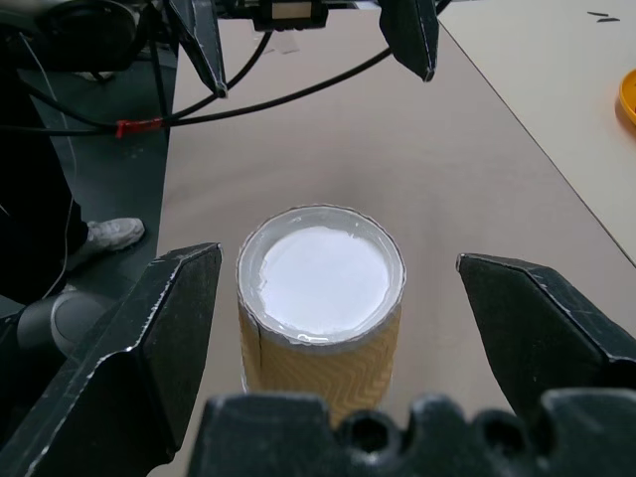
(1) Tell me the distance from the camera to point <594, 223>. Give it in inches. Tell me briefly.
Solution: Somewhere near 13.5 inches.
(2) Find out if the spot located at <320, 303> is farther than 6 inches from the camera
Answer yes or no.
Solution: no
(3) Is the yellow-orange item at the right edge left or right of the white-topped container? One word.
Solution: Right
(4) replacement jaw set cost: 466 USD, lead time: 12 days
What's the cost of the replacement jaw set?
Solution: The replacement jaw set costs 466 USD.
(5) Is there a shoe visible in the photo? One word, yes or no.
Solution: Yes
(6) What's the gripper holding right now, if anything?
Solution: It isn't holding anything; the jaws near the camera are open with a gap on both sides of the container.
